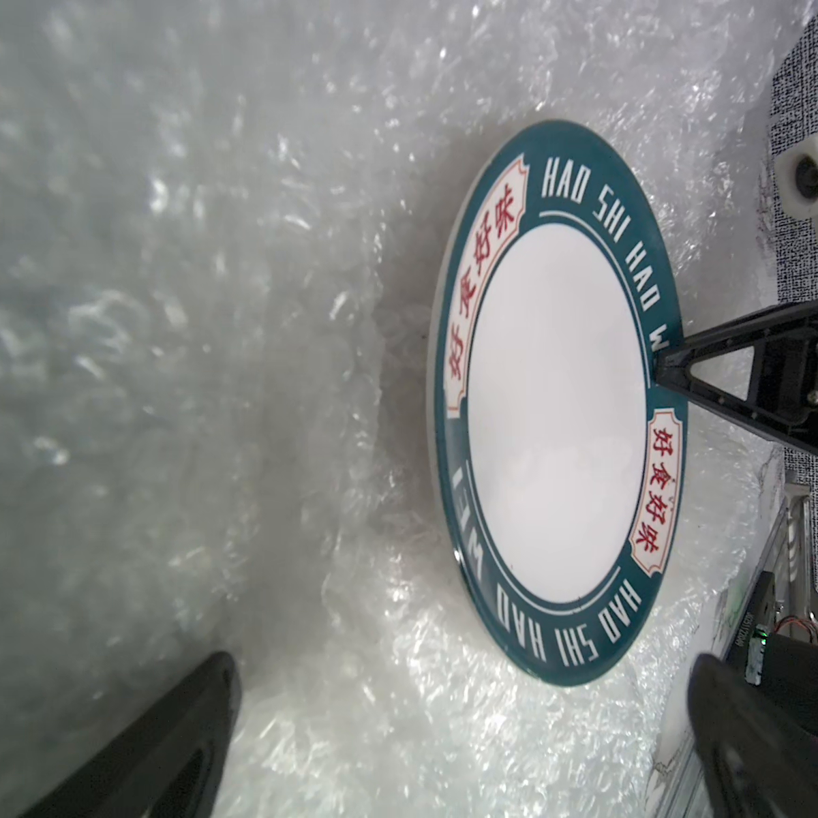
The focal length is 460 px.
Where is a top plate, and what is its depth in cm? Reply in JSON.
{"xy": [555, 424], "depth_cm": 16.8}
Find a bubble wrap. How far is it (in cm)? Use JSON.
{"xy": [123, 211], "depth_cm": 7.7}
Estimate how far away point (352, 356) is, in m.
0.11
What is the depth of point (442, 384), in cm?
10.0
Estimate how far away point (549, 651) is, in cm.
14.8
